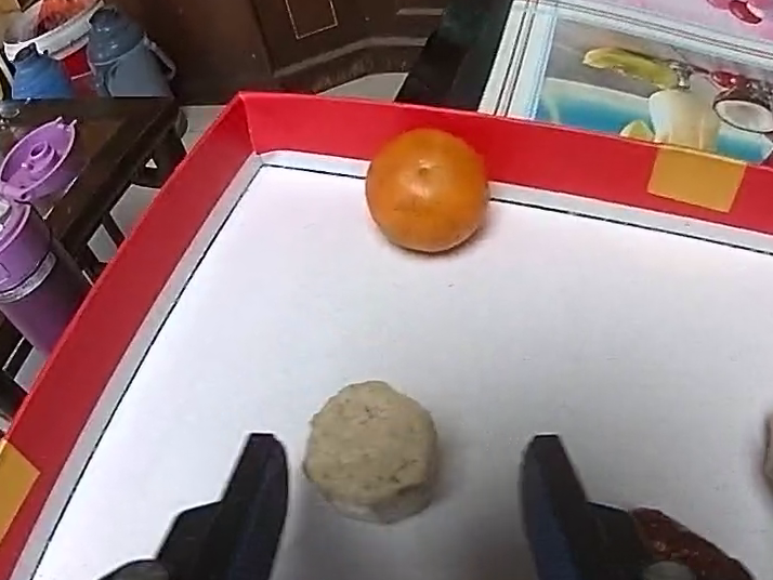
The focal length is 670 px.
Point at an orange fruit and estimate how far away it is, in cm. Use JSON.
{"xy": [426, 188], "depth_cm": 16.3}
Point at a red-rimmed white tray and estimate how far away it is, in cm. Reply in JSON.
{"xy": [642, 301], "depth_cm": 16.3}
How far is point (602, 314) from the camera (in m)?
0.163
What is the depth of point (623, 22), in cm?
25.2
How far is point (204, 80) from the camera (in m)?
1.509
